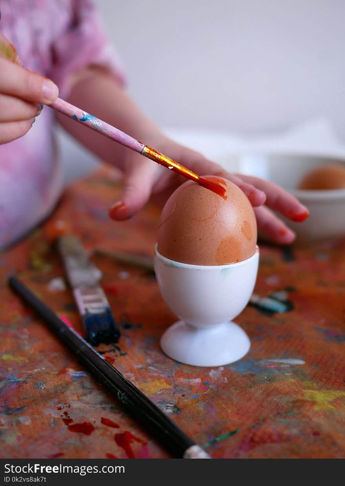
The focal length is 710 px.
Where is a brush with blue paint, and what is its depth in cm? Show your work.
Pixel: (88, 292)
Endpoints: (66, 235), (107, 344)
Apparent span = √((107 - 66)² + (344 - 235)²) = 116 px
Physical span ≈ 6.4 cm
Distance from the camera = focal length · physical span / apparent span = 710 · 6.4 / 116 = 39.2 cm
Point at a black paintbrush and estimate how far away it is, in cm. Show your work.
Pixel: (115, 381)
Endpoints: (8, 279), (209, 457)
Apparent span = √((209 - 8)² + (457 - 279)²) = 268 px
Physical span ≈ 11.3 cm
Distance from the camera = focal length · physical span / apparent span = 710 · 11.3 / 268 = 29.9 cm
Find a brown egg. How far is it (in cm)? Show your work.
Pixel: (207, 225)
Endpoints: (159, 226), (256, 224)
Apparent span = √((256 - 159)² + (226 - 224)²) = 97 px
Physical span ≈ 4.3 cm
Distance from the camera = focal length · physical span / apparent span = 710 · 4.3 / 97 = 31.5 cm
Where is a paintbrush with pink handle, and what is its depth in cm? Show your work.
Pixel: (131, 143)
Endpoints: (54, 102), (225, 197)
Apparent span = √((225 - 54)² + (197 - 102)²) = 196 px
Physical span ≈ 8.5 cm
Distance from the camera = focal length · physical span / apparent span = 710 · 8.5 / 196 = 30.8 cm
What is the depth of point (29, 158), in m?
0.49
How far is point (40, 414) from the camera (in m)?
0.30
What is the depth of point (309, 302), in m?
0.39
